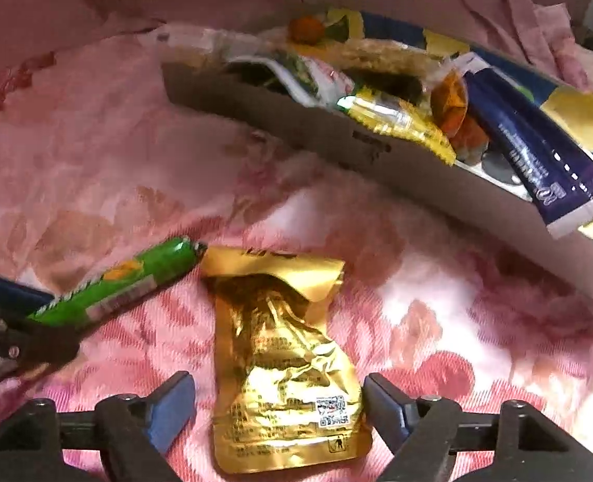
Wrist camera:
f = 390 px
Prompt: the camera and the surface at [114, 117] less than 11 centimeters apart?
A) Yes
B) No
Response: B

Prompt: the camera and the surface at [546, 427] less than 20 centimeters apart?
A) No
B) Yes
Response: B

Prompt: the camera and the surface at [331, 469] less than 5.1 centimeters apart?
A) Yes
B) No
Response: B

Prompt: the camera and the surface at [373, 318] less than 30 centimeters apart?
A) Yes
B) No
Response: A

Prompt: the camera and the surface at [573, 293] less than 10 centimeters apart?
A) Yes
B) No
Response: B

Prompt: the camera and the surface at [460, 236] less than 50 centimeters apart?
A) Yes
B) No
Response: A

